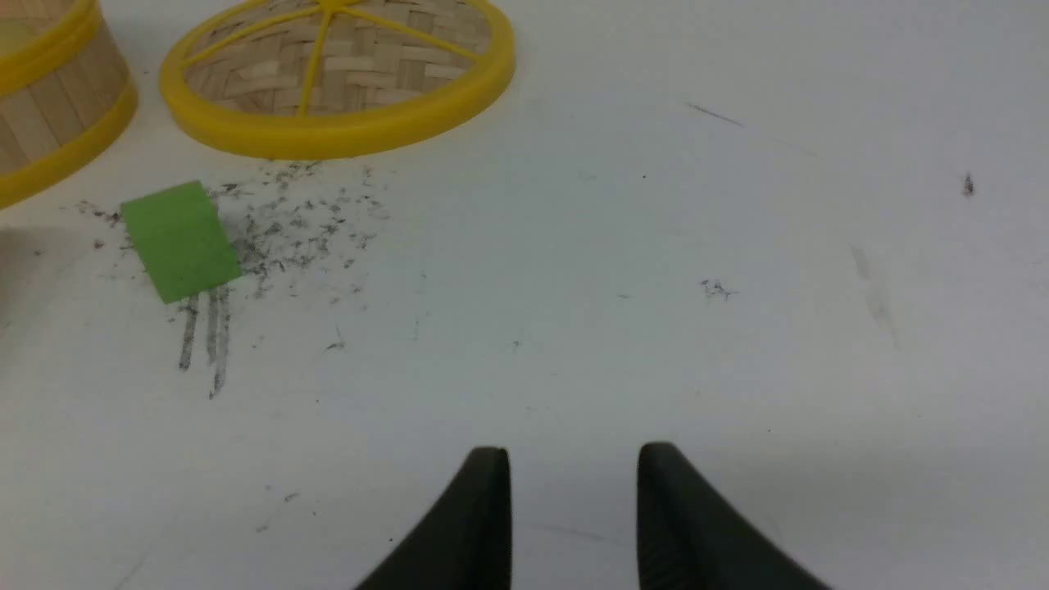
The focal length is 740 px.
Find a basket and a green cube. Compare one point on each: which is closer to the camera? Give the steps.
Basket: at (304, 79), depth ~ 42.6 cm
Green cube: at (187, 255), depth ~ 32.0 cm
Compare the depths: 32.0 < 42.6
Answer: green cube
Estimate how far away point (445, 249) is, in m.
0.351
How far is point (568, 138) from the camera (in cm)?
42.1
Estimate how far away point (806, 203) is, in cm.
36.8
